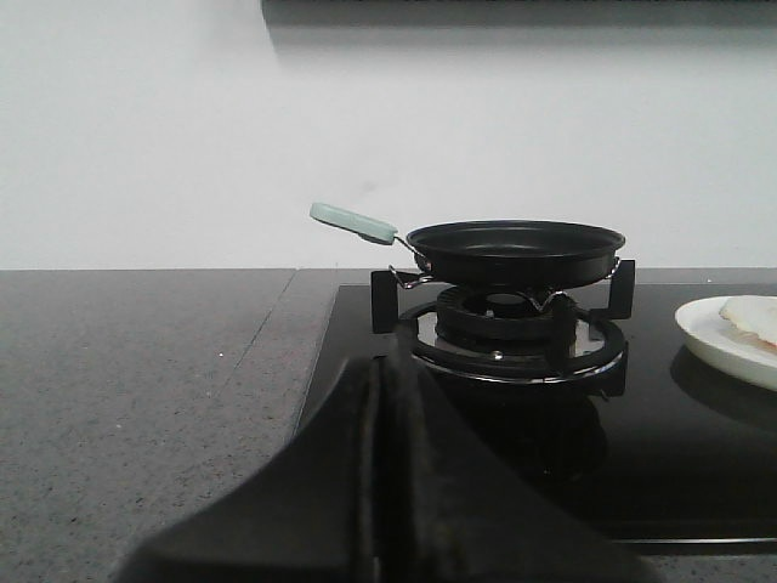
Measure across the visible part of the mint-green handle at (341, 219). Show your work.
Physical span ≈ 6.0 cm
Endpoints: (310, 209), (394, 237)
Span in the image = √((394 − 310)² + (237 − 209)²) = 89 px
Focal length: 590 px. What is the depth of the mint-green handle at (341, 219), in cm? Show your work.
Distance = focal length × physical span ÷ span in the image = 590 × 6.0 ÷ 89 = 39.8 cm
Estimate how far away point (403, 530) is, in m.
0.079
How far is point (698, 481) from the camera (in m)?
0.294
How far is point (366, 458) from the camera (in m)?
0.085
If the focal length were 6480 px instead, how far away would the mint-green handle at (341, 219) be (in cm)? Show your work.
Distance = focal length × physical span ÷ span in the image = 6480 × 6.0 ÷ 89 = 436.9 cm
